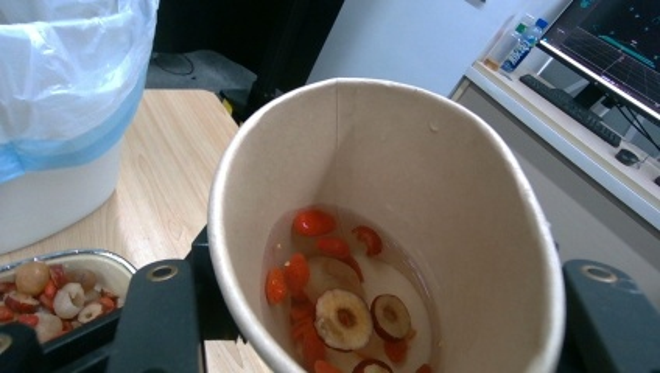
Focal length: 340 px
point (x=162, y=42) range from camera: 63 in.
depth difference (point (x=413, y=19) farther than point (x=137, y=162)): 36 in.
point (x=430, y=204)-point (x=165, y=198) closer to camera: Point (x=430, y=204).
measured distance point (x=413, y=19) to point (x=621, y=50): 32 in.
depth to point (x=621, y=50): 52 in.
